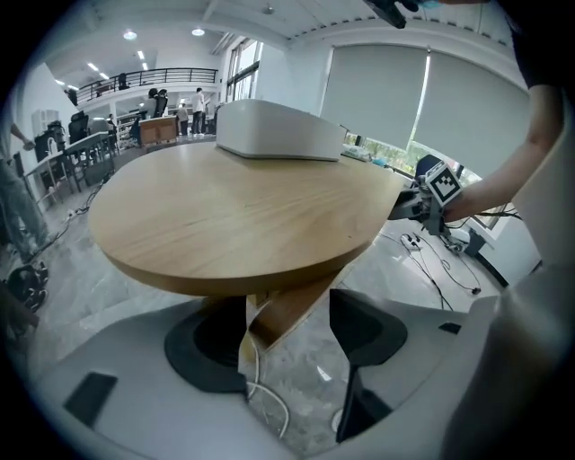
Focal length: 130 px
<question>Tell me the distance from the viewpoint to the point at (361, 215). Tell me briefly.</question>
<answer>Close to 9.9 centimeters.</answer>
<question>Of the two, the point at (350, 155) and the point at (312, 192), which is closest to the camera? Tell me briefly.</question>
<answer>The point at (312, 192).</answer>
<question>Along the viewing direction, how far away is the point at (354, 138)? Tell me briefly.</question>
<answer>I'd estimate 215.6 centimeters.</answer>
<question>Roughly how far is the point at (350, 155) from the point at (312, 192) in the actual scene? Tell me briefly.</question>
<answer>About 62.1 centimeters, straight-line.</answer>
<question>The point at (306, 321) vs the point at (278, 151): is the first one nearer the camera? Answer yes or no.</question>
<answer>No.</answer>
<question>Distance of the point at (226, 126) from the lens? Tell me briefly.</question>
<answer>It's about 20.9 centimeters away.</answer>
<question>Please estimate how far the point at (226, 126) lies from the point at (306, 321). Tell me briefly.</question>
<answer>Straight line: 59.4 centimeters.</answer>
